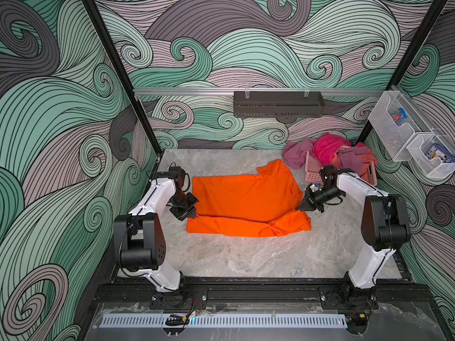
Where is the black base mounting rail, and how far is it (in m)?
(301, 294), 0.772 m
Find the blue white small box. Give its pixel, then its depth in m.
(436, 150), 0.679 m
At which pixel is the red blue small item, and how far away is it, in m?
(401, 114), 0.842 m
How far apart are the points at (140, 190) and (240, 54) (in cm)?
82.6
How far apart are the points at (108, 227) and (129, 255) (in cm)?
48.0
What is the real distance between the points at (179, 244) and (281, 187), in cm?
55.3
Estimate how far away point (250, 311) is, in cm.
72.9
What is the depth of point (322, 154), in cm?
110.4
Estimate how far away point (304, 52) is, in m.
0.85
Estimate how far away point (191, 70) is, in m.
0.92
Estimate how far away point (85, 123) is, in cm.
71.8
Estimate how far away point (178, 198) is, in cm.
72.7
